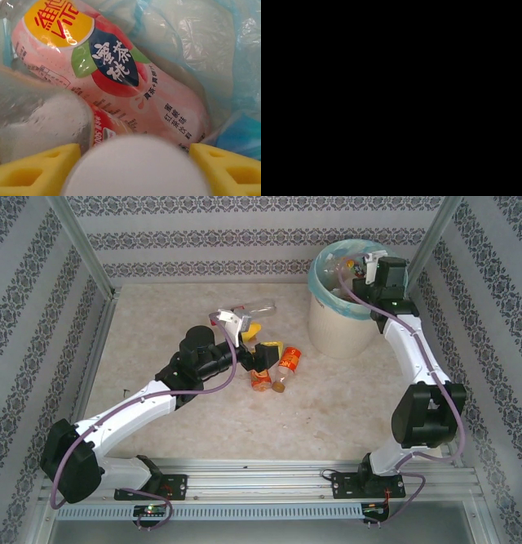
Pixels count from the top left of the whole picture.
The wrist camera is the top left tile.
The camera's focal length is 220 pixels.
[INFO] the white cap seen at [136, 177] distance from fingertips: 3 cm
